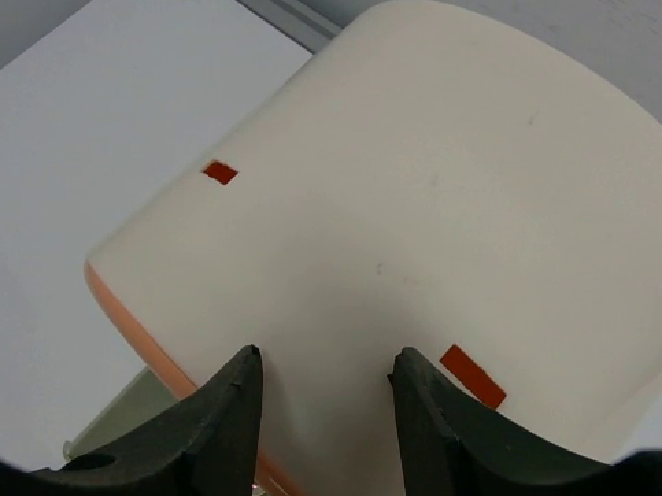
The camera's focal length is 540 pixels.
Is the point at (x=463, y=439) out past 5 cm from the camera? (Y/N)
Y
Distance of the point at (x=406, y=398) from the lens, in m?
0.124
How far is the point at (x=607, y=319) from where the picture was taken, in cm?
15.6
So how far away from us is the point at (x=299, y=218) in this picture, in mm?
167
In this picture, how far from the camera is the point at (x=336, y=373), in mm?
147
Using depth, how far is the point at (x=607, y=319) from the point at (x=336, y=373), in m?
0.082
